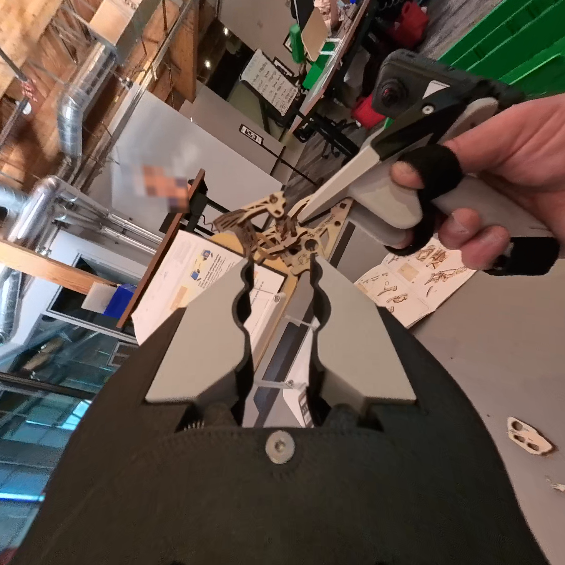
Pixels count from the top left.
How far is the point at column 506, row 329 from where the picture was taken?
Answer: Estimated at 10.5 inches.
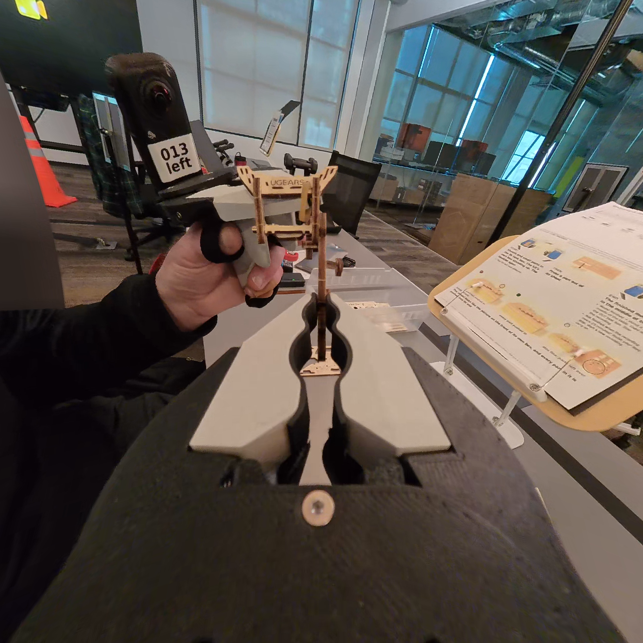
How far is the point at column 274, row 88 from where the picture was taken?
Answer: Estimated at 164.8 inches.
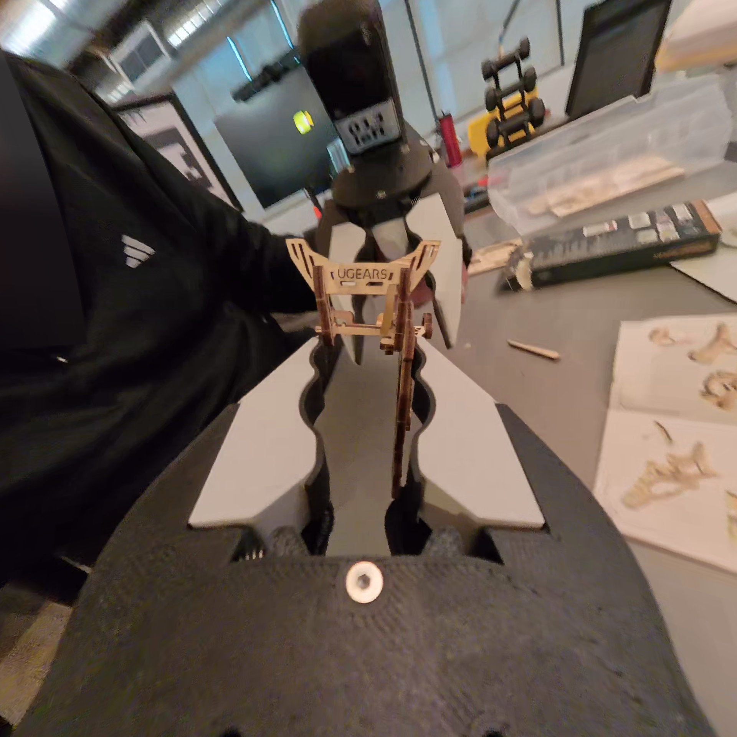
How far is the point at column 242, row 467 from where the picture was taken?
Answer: Estimated at 2.9 inches.
